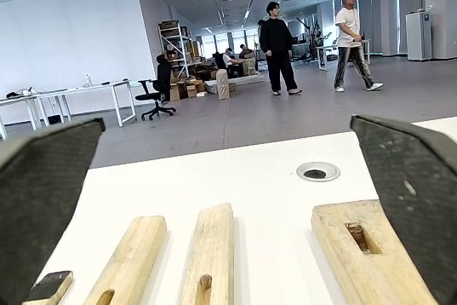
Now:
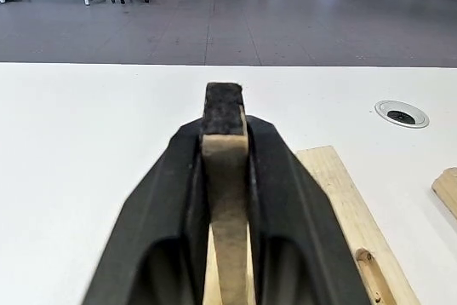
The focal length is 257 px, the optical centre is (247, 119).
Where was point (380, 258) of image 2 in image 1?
[215, 280]
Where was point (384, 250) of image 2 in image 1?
[221, 273]
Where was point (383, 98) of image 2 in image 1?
[307, 161]
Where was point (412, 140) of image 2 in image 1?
[317, 192]
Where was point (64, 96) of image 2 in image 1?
hidden
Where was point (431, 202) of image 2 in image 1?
[305, 238]
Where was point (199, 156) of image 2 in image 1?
moved
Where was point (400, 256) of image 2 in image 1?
[251, 283]
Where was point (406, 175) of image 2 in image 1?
[295, 219]
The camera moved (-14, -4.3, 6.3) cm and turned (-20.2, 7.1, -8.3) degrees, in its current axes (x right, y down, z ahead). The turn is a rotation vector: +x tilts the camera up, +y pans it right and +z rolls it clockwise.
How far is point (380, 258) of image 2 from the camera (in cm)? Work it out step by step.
Match in image 1: (215, 280)
Lens distortion: small
Without the rotation = (215, 280) rotated by (20.2, -7.1, 8.3) degrees = (174, 168)
Parallax in x = 174 − 380 = -206 px
Pixels from centre = 174 − 247 = -73 px
Depth = (focal length × move right − pixels from centre × move ahead) ÷ parallax = (257 × (-14) − (-73) × 6.3) ÷ (-206) = (-3598 − (-459.9)) ÷ (-206) = -3138.1 ÷ (-206) = 15.2 cm
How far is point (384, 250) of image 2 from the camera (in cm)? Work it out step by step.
Match in image 1: (221, 273)
Lens distortion: small
Without the rotation = (221, 273) rotated by (20.2, -7.1, 8.3) degrees = (180, 163)
Parallax in x = 180 − 384 = -204 px
Pixels from centre = 180 − 247 = -67 px
Depth = (focal length × move right − pixels from centre × move ahead) ÷ parallax = (257 × (-14) − (-67) × 6.3) ÷ (-204) = (-3598 − (-422.1)) ÷ (-204) = -3175.9 ÷ (-204) = 15.6 cm
